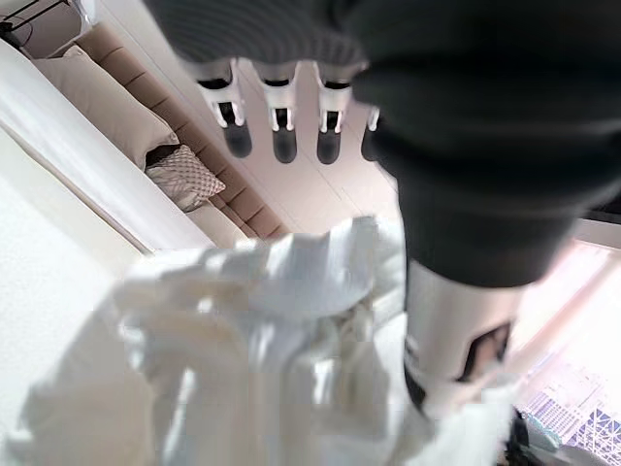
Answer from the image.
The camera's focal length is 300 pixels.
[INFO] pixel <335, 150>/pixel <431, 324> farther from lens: pixel <335, 150>
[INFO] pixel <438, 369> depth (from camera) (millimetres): 91
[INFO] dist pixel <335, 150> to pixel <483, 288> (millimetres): 121
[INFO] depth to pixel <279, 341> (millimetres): 160
